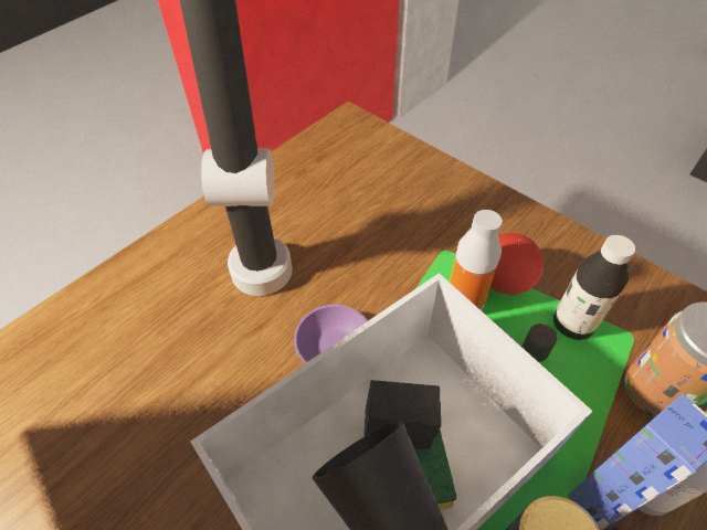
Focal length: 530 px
Distance between the cylinder at pixel column 539, row 341 and the box at pixel column 404, row 407 please
I need it in inches.
Answer: About 8.4 inches
Which object, the cylinder at pixel column 539, row 341 or the box at pixel column 404, row 407, has more distance to the camera?
Answer: The cylinder
Distance between point column 275, row 520 and the bottle at pixel column 477, row 257 please
I need it in inches.
Answer: About 13.7 inches
need distance point column 324, row 28 to point column 494, row 489
I need it in inches.
Answer: About 55.1 inches
From the camera, how far is point column 514, row 223 (inches)?
Answer: About 30.8 inches
which is deeper the bottle at pixel column 477, row 257 or point column 576, row 415
Answer: The bottle at pixel column 477, row 257
is point column 275, row 520 behind point column 324, row 28 depth-wise
Write 1 for yes and 0 for no.
Answer: 0
What is the depth value of point column 232, row 267 (inches)?
Answer: About 27.2 inches
